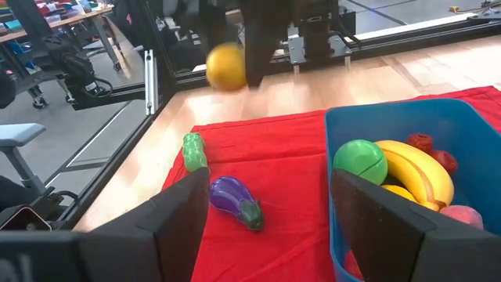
* **Image up/down needed from the tool axis for the purple eggplant:** down
* **the red strawberry at (x=419, y=140) forward separation from the jaw tips along the gripper's axis:** 5.4 in
* **the banana at (x=415, y=168) left-right relation to gripper:** right
* **the green ball horizontal side vs hand:** right
